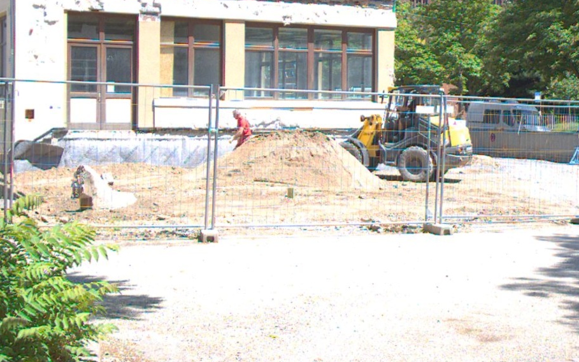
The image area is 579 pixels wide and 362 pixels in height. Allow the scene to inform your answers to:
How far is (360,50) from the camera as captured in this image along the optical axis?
36.7m

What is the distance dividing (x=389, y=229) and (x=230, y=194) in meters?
6.55

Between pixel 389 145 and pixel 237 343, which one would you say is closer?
pixel 237 343

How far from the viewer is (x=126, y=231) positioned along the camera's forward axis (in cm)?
1523

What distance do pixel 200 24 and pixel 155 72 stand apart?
2250 millimetres

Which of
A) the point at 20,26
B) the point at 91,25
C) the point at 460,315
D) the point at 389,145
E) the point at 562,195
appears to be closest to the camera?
the point at 460,315

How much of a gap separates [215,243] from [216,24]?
21.5 meters

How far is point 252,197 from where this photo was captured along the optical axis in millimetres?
20886

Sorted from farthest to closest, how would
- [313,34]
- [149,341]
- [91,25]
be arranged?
[91,25] > [313,34] > [149,341]

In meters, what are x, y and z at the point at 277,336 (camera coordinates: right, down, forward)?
(-0.08, 1.10, 7.76)

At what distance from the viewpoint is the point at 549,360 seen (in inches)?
272

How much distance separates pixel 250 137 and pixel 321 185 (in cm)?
504

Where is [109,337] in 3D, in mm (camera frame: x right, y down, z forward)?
(-1249, 1036, 7391)

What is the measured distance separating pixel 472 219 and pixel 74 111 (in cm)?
1857

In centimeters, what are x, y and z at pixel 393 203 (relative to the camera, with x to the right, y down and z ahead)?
(203, 42, 1993)

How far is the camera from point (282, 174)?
2476cm

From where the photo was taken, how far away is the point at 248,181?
2454 cm

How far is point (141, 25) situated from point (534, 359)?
27.6 metres

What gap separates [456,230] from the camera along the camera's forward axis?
15.7m

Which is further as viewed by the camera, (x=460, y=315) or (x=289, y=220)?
(x=289, y=220)

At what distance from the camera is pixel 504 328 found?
7.98m

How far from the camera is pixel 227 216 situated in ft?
54.1

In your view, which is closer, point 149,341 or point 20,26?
point 149,341
